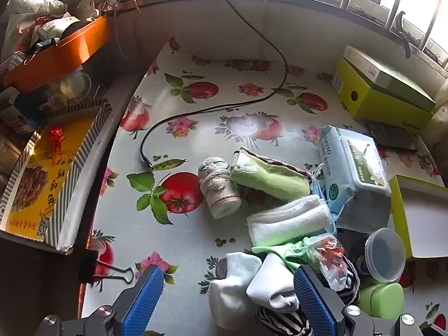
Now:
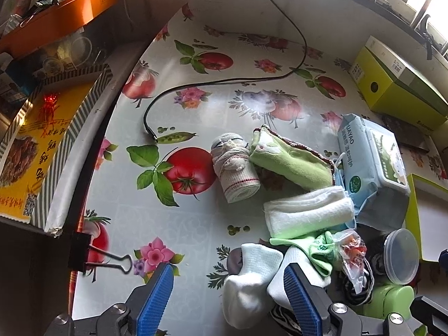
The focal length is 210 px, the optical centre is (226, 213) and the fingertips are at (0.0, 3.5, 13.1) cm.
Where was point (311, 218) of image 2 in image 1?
[289, 226]
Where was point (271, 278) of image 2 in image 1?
[250, 280]
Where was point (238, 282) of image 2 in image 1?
[219, 284]
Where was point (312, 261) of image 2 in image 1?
[287, 264]
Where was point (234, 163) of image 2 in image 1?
[216, 183]
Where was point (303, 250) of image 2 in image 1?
[279, 255]
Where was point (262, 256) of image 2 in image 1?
[242, 261]
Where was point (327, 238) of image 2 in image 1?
[304, 243]
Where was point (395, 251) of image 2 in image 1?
[378, 251]
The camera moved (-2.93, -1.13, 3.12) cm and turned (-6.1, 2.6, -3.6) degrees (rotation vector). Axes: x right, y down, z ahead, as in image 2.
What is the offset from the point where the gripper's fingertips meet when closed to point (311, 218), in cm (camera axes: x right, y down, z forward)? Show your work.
In image 1: (289, 226)
Lens distortion: too large to triangulate
Depth by eye ≈ 21.7 cm
Right of the camera ≈ 9.3 cm
Down from the camera ≈ 0.6 cm
From the fingertips = (right, down, depth) − fingertips = (9.3, 0.6, 21.7) − (0.0, 3.5, 13.1) = (9.3, -2.9, 8.6) cm
Would closing now pinch that exact spot? no
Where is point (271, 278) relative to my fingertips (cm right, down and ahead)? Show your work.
In image 1: (250, 280)
Lens distortion: small
Corrected for the turn = (250, 280) rotated by (6.1, -2.6, 3.6) degrees = (236, 257)
Shift in x = 236 − 271 = -35 px
Pixels from centre = 236 − 226 = 10 px
Depth = (focal length × move right − pixels from centre × move ahead) / shift = (210 × (-2.93) − 10 × 3.12) / (-35) = (-615.3 − 31.2) / (-35) = -646.5 / (-35) = 18.5 cm
Right of the camera ≈ 4.1 cm
Down from the camera ≈ 6.0 cm
From the fingertips = (right, down, depth) − fingertips = (4.1, 6.0, 18.5) − (0.0, 3.5, 13.1) = (4.1, 2.5, 5.4) cm
Would closing now pinch that exact spot? no
